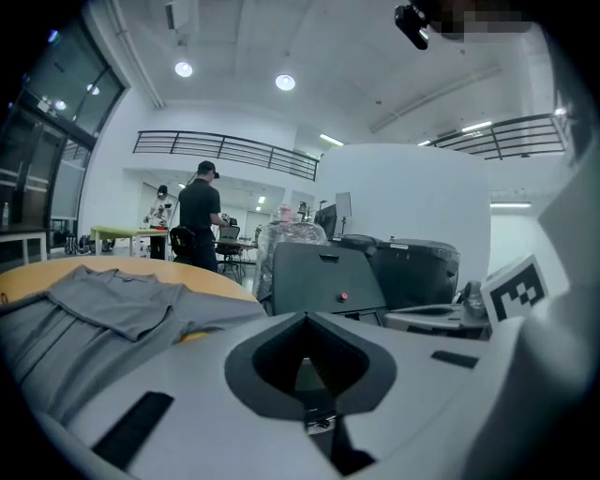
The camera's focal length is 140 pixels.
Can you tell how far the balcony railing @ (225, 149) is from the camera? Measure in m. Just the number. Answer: 3.39
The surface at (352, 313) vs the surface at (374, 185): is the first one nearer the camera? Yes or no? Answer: yes
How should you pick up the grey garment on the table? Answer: Pinch a fold gently and lift slowly
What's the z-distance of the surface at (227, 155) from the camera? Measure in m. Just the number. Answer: 3.43
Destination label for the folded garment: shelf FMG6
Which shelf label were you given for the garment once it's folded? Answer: The garment should go to shelf FMG6.
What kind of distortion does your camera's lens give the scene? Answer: Wide-angle fisheye distortion with dark corners
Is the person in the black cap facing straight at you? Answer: No, they're turned away.
